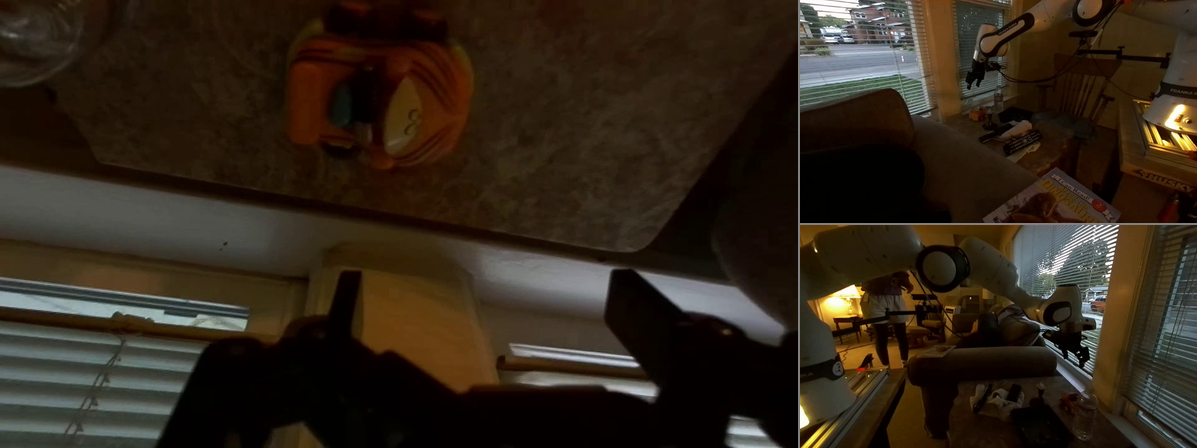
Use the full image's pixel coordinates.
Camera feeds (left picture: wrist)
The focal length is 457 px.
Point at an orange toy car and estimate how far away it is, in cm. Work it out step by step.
Position in the image: (439, 103)
Edges: (287, 75), (472, 96)
Size in the image = sqrt((472 - 287)**2 + (96 - 75)**2) = 186 px
Actual size ~ 11.0 cm
Depth = focal length * actual size / size in the image = 457 * 11.0 / 186 = 27.0 cm
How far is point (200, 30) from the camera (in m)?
0.29
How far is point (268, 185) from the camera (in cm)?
36.2
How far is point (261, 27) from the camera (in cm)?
29.3
